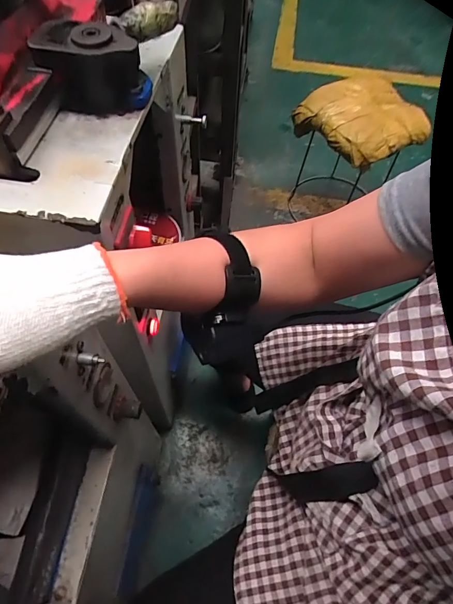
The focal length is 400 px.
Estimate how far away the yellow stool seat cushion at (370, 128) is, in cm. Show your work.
Edges: (292, 122), (431, 122)
True span ≈ 43.9 cm
Span in the image = 431 − 292 = 139 px
Depth = focal length × true span / span in the image = 400 × 43.9 / 139 = 126.3 cm
